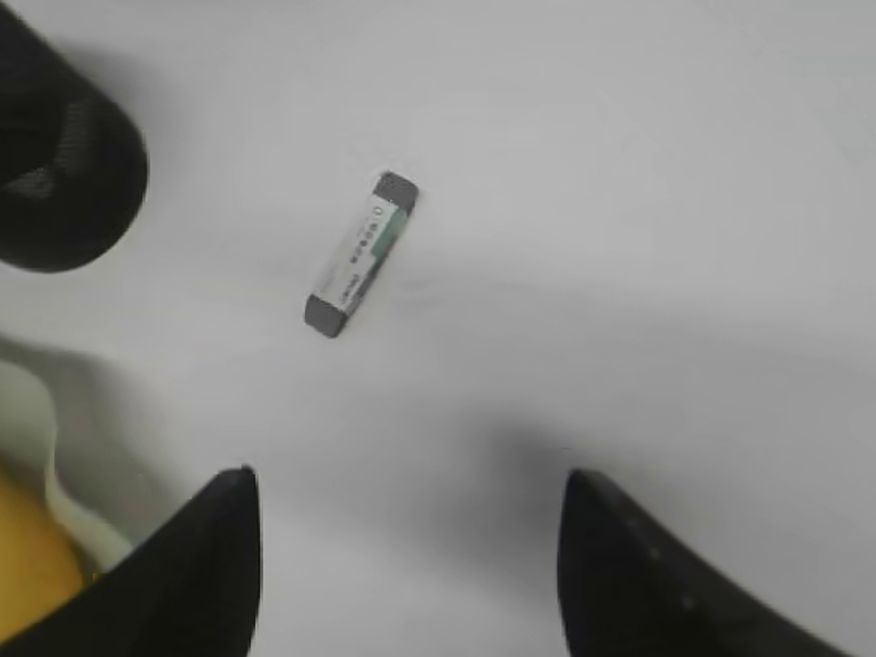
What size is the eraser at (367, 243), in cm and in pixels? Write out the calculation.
Real size ≈ 6.6 cm
Endpoints: (317, 328), (406, 180)
Apparent size = √((406 - 317)² + (328 - 180)²) = 173 px
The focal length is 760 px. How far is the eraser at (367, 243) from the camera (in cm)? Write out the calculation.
Depth = focal length × real size / apparent size = 760 × 6.6 / 173 = 29.0 cm
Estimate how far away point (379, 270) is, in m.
0.292
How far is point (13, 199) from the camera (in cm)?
25.9
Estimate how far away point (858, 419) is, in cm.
25.4
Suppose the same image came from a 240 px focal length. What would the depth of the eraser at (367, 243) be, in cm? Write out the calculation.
Depth = focal length × real size / apparent size = 240 × 6.6 / 173 = 9.2 cm
